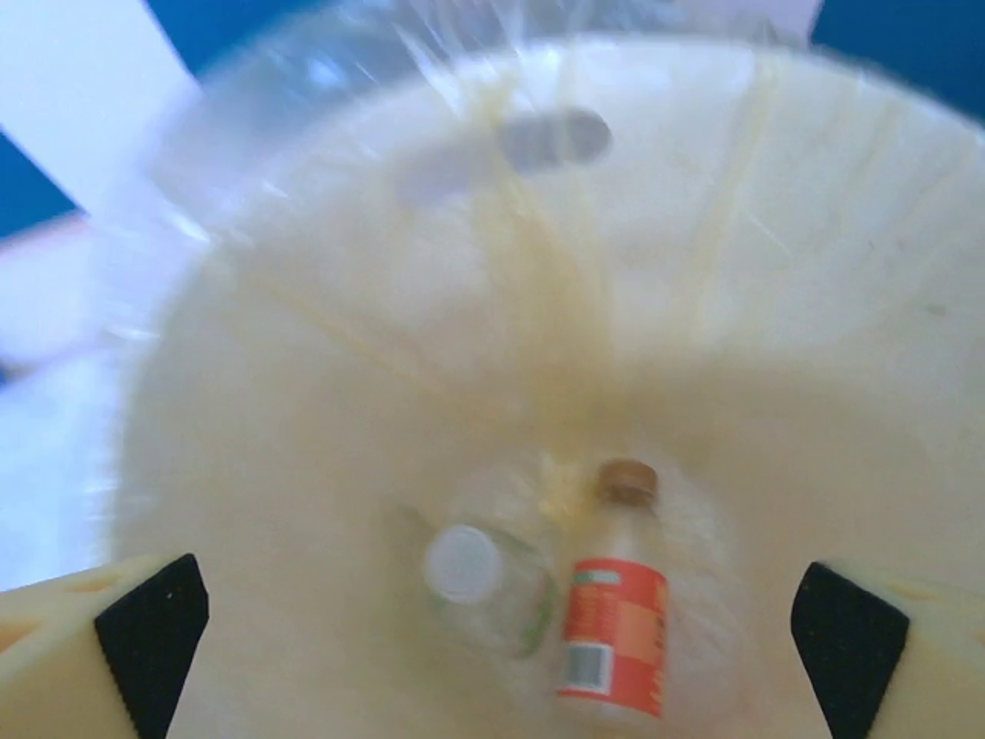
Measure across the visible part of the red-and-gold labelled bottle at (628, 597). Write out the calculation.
True span ≈ 5.6 cm
Edge pixels: (570, 591), (667, 601)
Span in pixels = √((667 - 570)² + (601 - 591)²) = 98 px
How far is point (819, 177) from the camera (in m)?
0.21
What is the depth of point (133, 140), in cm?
43.4
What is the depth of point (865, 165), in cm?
19.9
